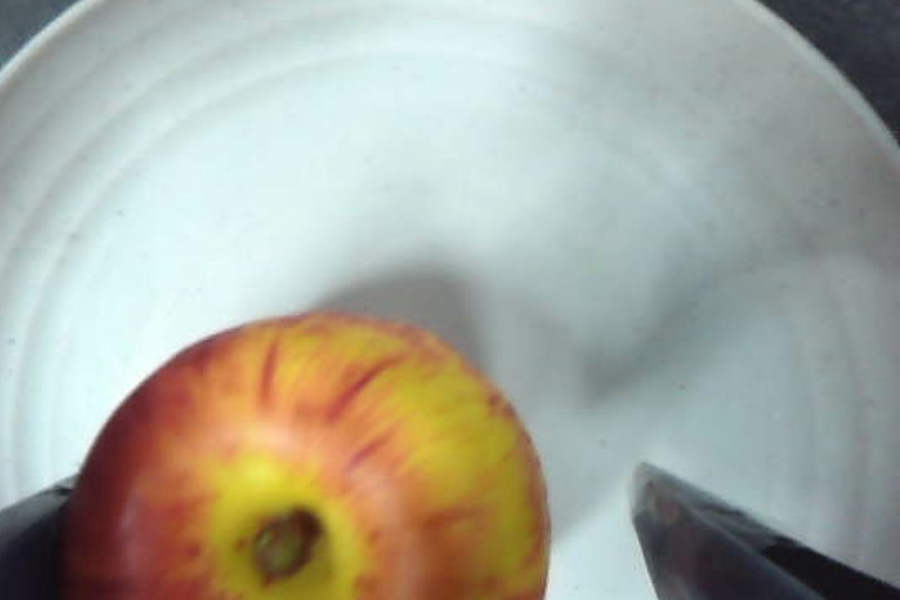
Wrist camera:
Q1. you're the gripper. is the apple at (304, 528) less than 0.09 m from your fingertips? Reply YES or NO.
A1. YES

